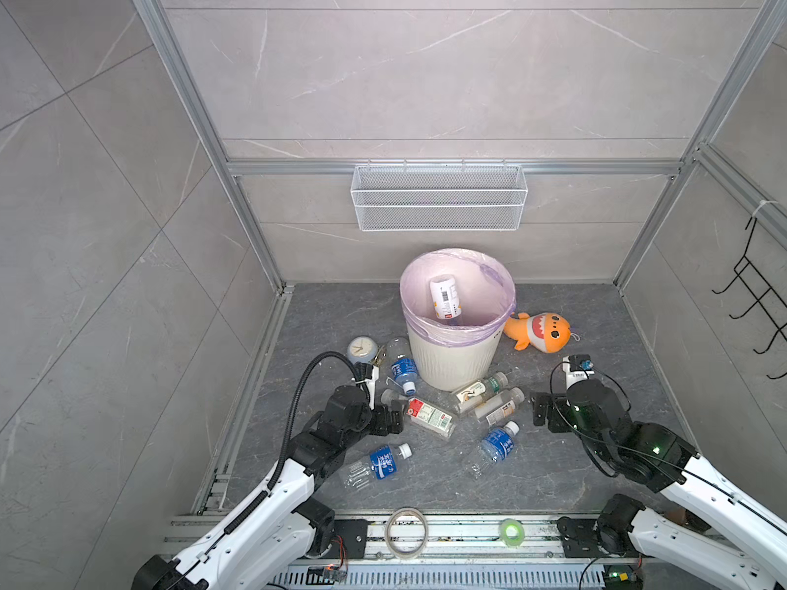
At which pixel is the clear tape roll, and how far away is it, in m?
(406, 531), 0.778 m
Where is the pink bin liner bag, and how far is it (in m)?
(486, 290), 0.902 m
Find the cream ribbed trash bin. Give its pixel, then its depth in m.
(459, 368), 0.861 m
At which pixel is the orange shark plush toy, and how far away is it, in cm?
(548, 332), 99.3 cm
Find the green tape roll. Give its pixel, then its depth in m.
(512, 532), 0.762 m
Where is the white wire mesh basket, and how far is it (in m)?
(381, 205), 1.013 m
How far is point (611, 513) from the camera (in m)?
0.671
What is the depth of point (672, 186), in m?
0.968
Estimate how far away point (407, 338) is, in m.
0.904
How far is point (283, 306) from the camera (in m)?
1.198
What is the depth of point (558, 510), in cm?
79.6
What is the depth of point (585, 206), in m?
1.037
